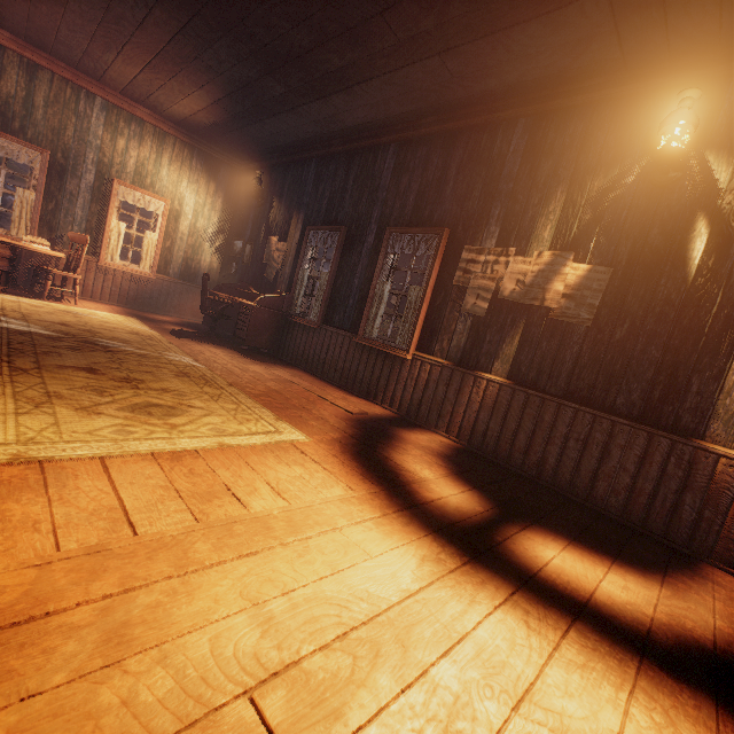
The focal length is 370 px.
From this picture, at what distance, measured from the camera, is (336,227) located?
6074mm

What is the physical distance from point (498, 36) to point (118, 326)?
574 centimetres

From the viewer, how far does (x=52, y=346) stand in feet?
11.3

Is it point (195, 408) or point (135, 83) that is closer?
point (195, 408)

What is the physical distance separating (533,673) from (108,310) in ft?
26.6

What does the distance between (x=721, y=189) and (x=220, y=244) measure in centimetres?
896

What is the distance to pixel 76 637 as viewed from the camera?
1.01m

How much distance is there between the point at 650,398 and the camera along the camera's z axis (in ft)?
10.2

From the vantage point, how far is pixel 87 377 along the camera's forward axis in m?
2.91

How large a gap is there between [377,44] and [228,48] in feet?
6.98

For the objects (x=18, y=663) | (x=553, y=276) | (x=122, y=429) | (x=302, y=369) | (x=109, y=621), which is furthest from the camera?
(x=302, y=369)

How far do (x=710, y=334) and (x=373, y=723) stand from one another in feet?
11.6

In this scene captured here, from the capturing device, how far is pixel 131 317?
684 cm

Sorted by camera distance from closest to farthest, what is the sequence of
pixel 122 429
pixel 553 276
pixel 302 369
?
pixel 122 429, pixel 553 276, pixel 302 369

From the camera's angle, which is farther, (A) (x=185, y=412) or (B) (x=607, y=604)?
(A) (x=185, y=412)

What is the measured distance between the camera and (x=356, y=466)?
2.76 metres

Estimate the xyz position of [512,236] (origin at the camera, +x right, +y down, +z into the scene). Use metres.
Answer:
(1.62, -1.45, 4.10)

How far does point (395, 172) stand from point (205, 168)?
525 cm

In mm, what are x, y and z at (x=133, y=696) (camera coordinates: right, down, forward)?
(-581, 820, 913)

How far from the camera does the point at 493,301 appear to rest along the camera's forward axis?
164 inches

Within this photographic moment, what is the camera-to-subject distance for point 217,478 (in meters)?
2.04

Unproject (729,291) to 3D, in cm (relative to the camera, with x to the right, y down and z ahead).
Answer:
(283, -59, 286)

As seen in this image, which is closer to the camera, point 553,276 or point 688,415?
point 688,415
